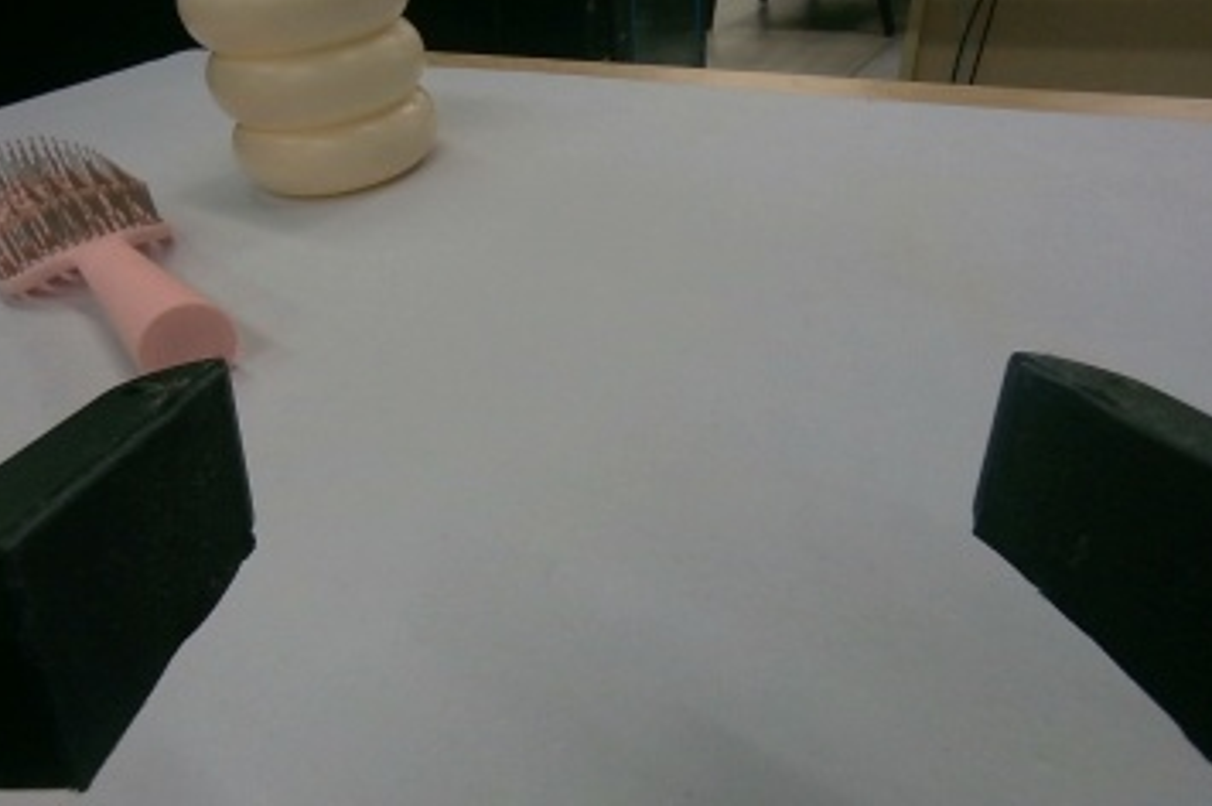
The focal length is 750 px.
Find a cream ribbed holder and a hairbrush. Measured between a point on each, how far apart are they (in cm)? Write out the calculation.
Cream ribbed holder: pixel (315, 46), depth ≈ 31.7 cm
Hairbrush: pixel (59, 213), depth ≈ 31.8 cm
Offset in the image plane ≈ 13.2 cm
Depth offset = 31.8 - 31.7 = 0.1 cm
Total distance = sqrt(offset in the image plane^2 + depth offset^2) = sqrt(13.2^2 + 0.1^2) = 13.2 cm
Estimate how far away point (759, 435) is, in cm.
19.5
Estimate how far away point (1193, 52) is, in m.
1.15
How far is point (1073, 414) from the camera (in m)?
0.08
